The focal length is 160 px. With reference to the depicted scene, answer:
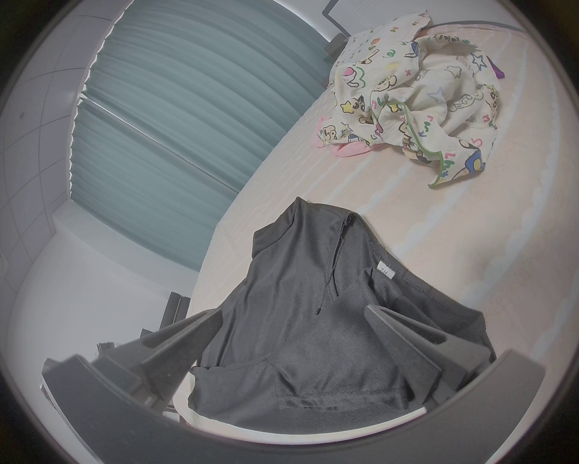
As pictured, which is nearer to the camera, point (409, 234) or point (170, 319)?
point (409, 234)

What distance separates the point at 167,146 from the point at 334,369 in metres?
1.959

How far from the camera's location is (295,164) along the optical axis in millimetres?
505

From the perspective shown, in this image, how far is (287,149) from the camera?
72.9cm

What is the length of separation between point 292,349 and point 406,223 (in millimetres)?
187

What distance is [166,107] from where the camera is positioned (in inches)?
38.41

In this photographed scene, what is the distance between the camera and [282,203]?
0.422 meters

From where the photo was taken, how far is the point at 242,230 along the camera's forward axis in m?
0.617

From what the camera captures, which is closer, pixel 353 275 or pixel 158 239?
pixel 353 275

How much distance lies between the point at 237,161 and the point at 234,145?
16.0cm

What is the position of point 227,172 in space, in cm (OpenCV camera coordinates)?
(-64.0, -62.3, 151.3)

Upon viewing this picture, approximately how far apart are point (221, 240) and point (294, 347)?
87.2 centimetres

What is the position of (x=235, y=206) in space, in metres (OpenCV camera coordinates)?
(-0.408, -0.194, 1.139)

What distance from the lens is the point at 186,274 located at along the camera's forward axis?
7.418ft

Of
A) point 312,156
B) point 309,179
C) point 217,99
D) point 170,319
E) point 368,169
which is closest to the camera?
point 368,169

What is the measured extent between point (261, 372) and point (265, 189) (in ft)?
1.984

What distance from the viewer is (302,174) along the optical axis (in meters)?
0.416

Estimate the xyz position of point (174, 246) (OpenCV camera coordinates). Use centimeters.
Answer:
(-171.5, 20.6, 202.7)

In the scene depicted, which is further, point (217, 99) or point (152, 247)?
point (152, 247)

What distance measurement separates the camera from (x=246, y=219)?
0.653 m

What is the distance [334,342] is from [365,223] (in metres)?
0.134

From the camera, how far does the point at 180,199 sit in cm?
162.3

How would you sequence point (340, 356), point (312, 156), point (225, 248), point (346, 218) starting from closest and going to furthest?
point (340, 356), point (346, 218), point (312, 156), point (225, 248)
